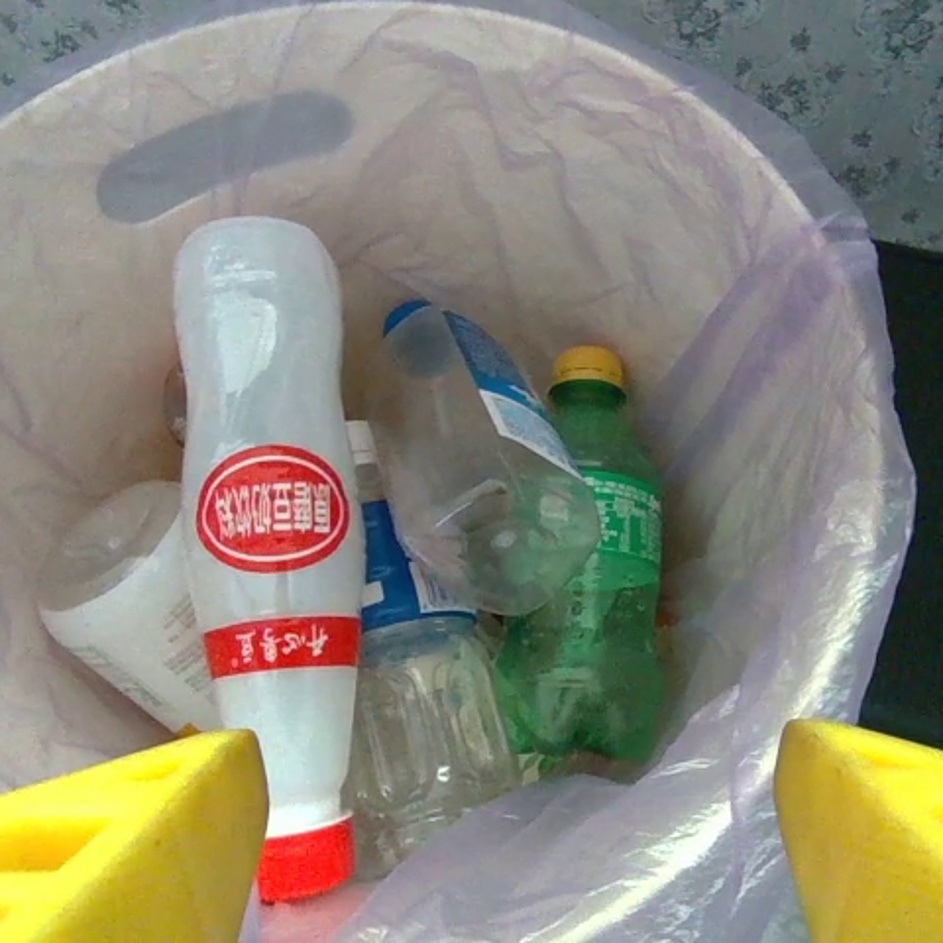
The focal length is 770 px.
- Would the tool's pointing direction hit within 2 cm of the yellow cap at (590, 366)? Write 1 for yes and 0 for no.
- 0
- Tool tip moves 10 cm along its heading. Still short of the yellow cap at (590, 366) afterwards? Write 1 for yes and 0 for no.
- 1
